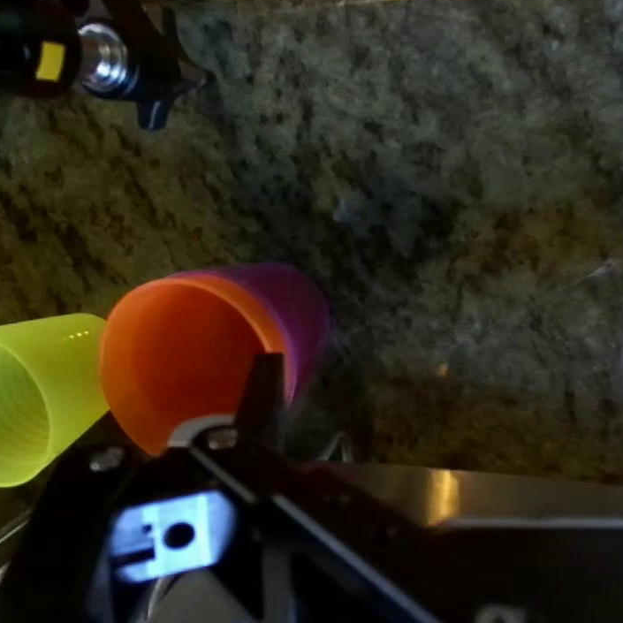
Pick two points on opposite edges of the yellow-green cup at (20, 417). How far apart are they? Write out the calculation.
Real span ≈ 7.4 cm
Edge pixels: (4, 326), (32, 477)
Span in the image = √((32 − 4)² + (477 − 326)²) = 154 px
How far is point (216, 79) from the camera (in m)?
0.324
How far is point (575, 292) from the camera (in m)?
0.299
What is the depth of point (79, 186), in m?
0.360
